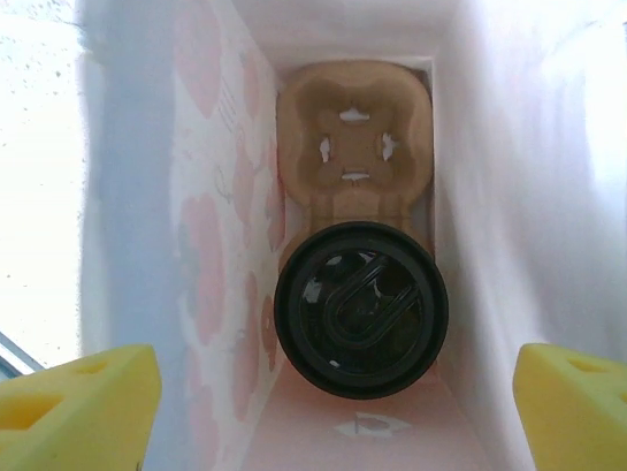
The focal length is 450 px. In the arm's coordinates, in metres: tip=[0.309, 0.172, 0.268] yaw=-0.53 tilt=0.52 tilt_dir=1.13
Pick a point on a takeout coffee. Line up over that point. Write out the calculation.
Takeout coffee: pixel (360, 310)
Spot straight below the gripper: (348, 285)
Gap right in the picture ≈ 0.005 m
Gap up in the picture ≈ -0.013 m
Picture right, in the arm's axes = (cos(yaw), sin(yaw)) = (cos(-0.53), sin(-0.53)) = (0.863, -0.506)
Picture up, in the arm's axes = (-sin(yaw), cos(yaw)) = (0.506, 0.863)
Move = gap right * picture right + gap up * picture up = 0.005 * (0.863, -0.506) + (-0.013) * (0.506, 0.863) = (-0.002, -0.014) m
Goal = tip + move = (0.309, 0.172) + (-0.002, -0.014) = (0.307, 0.158) m
Distance to move = sqrt((-0.002)^2 + (-0.014)^2) = 0.014 m
Lined up before moving (within 0.02 m)? 0.014 < 0.02, so yes
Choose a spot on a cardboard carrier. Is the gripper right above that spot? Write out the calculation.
Cardboard carrier: pixel (354, 137)
Spot straight below the gripper: (348, 285)
Gap right in the picture ≈ 0.005 m
Gap up in the picture ≈ 0.097 m
Picture right, in the arm's axes = (cos(yaw), sin(yaw)) = (cos(-0.53), sin(-0.53)) = (0.863, -0.506)
Picture up, in the arm's axes = (-sin(yaw), cos(yaw)) = (0.506, 0.863)
Move = gap right * picture right + gap up * picture up = 0.005 * (0.863, -0.506) + 0.097 * (0.506, 0.863) = (0.053, 0.081) m
Goal = tip + move = (0.309, 0.172) + (0.053, 0.081) = (0.362, 0.253) m
Distance to move = sqrt(0.053^2 + 0.081^2) = 0.097 m
Lined up (within 0.02 m)? 0.097 >= 0.02, so no
